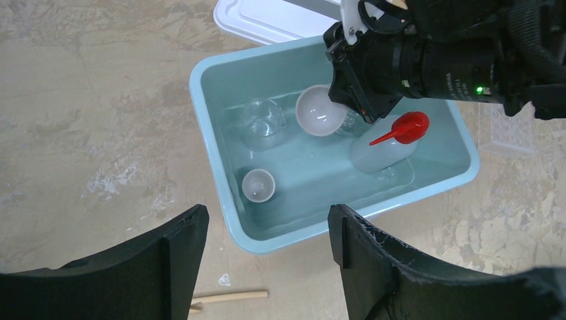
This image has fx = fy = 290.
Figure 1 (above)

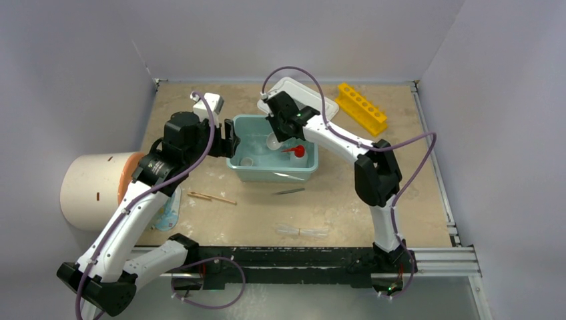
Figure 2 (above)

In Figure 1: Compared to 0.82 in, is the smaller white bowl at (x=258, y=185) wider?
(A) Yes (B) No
A
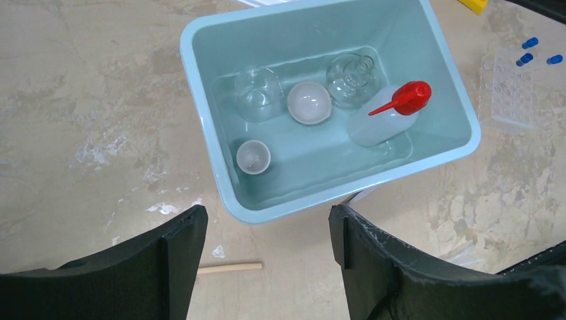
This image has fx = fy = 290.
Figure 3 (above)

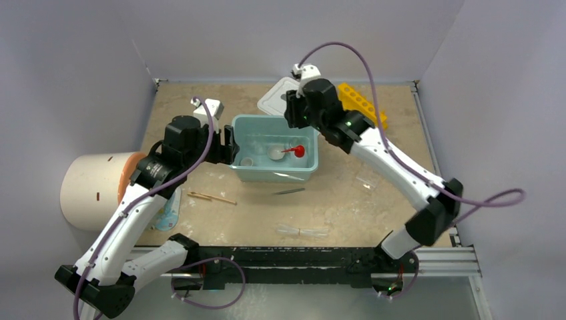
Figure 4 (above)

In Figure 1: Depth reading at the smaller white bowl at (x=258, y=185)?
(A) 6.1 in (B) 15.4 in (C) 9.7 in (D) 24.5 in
B
